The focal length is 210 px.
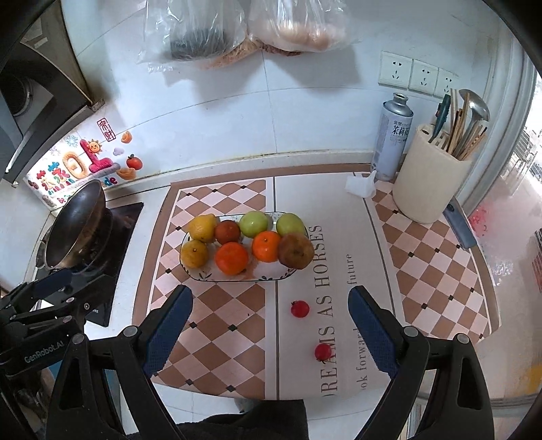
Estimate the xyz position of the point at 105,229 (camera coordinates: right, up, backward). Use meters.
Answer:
(-0.466, 0.001, -0.460)

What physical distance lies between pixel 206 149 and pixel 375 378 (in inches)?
26.57

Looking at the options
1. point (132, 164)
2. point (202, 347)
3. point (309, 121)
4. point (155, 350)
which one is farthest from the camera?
point (132, 164)

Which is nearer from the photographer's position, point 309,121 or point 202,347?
point 202,347

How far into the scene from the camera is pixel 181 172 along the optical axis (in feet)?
1.934

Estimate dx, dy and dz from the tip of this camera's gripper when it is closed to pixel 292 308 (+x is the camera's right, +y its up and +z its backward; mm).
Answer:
(40, -103, -225)

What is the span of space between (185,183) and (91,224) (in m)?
0.323

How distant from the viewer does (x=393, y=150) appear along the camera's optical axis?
0.436 meters

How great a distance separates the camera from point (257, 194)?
546mm

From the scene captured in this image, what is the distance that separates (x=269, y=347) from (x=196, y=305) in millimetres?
171

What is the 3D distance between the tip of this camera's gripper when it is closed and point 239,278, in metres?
0.280

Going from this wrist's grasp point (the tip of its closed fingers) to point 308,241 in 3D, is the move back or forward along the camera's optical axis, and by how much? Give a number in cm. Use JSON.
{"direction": "forward", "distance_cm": 22.6}

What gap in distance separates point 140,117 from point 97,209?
268 millimetres

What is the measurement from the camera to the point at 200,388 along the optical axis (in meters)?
0.297

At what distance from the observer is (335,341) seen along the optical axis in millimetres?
325

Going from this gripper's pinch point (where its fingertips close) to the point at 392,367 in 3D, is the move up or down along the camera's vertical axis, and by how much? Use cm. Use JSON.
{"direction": "down", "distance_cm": 1.7}

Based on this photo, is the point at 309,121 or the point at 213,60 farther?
the point at 309,121

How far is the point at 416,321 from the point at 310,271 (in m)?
0.252

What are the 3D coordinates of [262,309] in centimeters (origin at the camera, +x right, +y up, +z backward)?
(-1.4, -15.1, -37.8)

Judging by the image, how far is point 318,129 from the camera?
49.5cm

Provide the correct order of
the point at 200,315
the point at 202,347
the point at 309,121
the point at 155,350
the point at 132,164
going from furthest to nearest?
the point at 132,164 > the point at 309,121 > the point at 200,315 > the point at 202,347 > the point at 155,350

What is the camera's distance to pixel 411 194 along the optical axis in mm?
402

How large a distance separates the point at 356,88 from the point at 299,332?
0.548 m

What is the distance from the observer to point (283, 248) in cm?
35.7

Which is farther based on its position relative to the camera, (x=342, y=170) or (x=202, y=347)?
(x=342, y=170)

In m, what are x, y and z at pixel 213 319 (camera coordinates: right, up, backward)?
(-0.111, -0.176, -0.377)

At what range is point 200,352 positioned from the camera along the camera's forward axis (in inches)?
13.36
